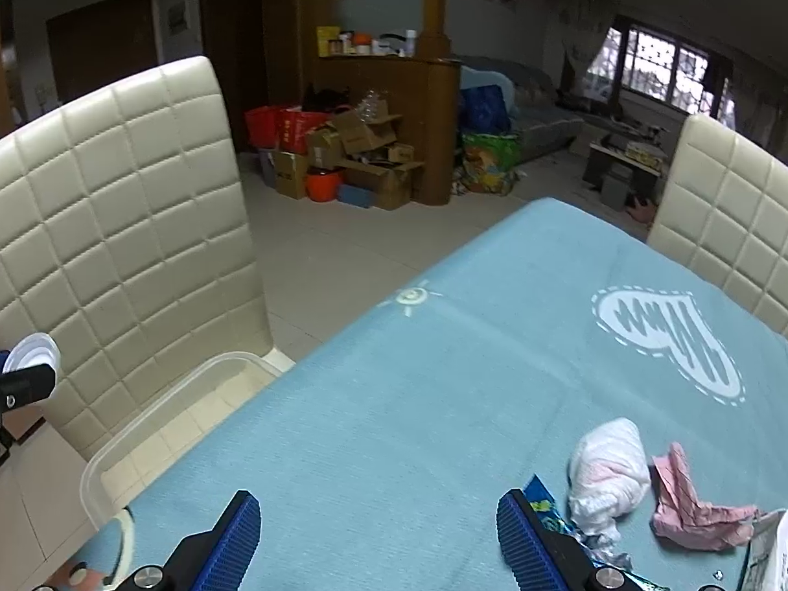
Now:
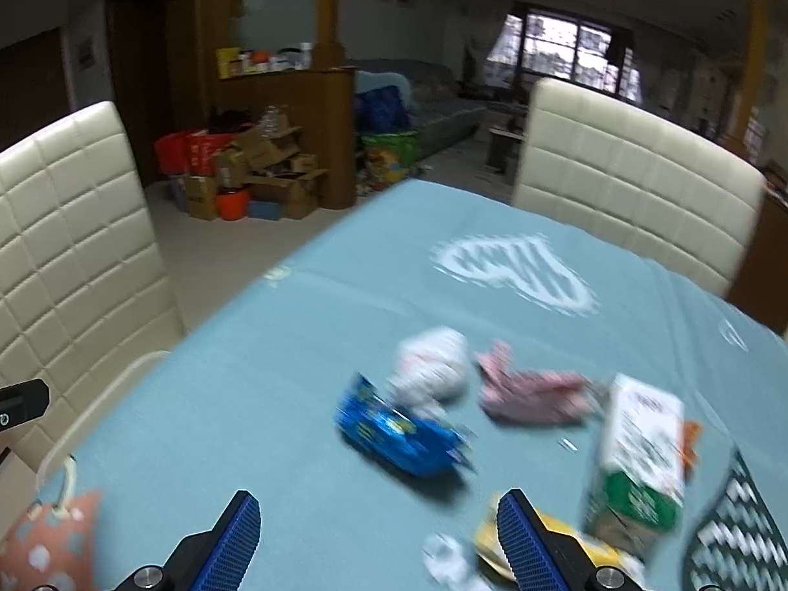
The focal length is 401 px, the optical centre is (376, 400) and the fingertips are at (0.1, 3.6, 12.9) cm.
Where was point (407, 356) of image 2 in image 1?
[597, 465]
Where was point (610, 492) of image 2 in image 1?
out of view
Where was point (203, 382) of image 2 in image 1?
[321, 442]
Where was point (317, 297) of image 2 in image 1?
[466, 341]
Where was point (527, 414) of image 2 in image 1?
[696, 542]
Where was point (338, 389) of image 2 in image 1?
[499, 483]
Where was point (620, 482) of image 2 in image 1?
out of view
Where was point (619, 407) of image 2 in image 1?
[779, 549]
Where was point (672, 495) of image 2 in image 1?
out of view
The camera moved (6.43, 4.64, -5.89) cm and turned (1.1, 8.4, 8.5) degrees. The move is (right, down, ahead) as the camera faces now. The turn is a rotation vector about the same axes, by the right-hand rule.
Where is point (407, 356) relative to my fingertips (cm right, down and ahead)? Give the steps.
In image 1: (597, 465)
Lens distortion: too large to triangulate
Depth by eye ≈ 24.9 cm
Right of the camera = (x - centre x) × depth / focal length = (407 - 376) × 24.9 / 401 = 1.9 cm
Down from the camera = (y - centre y) × depth / focal length = (356 - 400) × 24.9 / 401 = -2.7 cm
From the fingertips = (right, down, depth) - fingertips = (1.9, -2.7, 24.9) - (0.1, 3.6, 12.9) = (1.8, -6.3, 12.0) cm
Between the fingers? no
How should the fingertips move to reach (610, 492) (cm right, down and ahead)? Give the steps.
In image 1: out of view, so can't triangulate
Depth by eye ≈ 17.5 cm
Right of the camera ≈ 11.9 cm
Down from the camera ≈ 4.7 cm
From the fingertips = (right, down, depth) - fingertips = (11.9, 4.7, 17.5) - (0.1, 3.6, 12.9) = (11.8, 1.1, 4.6) cm
Between the fingers? no
